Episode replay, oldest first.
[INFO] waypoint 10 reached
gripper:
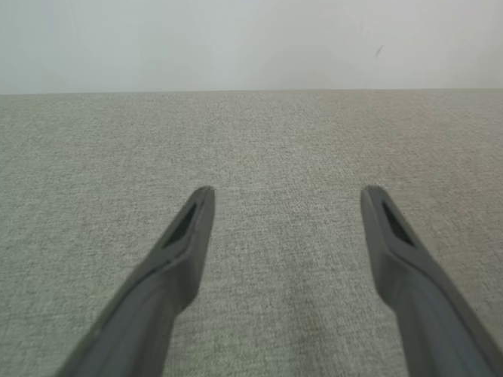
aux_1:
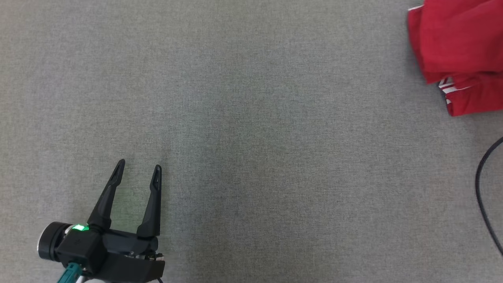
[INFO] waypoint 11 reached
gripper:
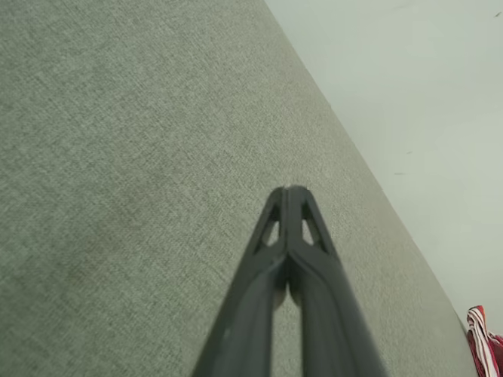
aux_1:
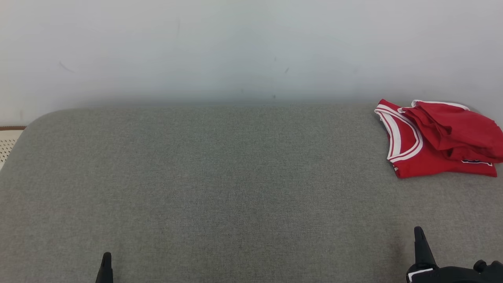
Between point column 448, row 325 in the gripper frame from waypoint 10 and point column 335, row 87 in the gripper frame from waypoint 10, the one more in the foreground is point column 448, row 325 in the gripper frame from waypoint 10.
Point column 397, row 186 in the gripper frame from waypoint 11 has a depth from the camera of 62cm.
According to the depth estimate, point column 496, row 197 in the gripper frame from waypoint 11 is 59cm from the camera.
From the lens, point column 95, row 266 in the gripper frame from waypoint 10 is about 15cm away.
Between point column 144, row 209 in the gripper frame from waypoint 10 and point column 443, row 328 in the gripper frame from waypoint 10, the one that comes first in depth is point column 443, row 328 in the gripper frame from waypoint 10.
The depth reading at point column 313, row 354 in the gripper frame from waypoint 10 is 13cm.
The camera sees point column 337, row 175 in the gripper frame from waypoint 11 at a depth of 32cm.
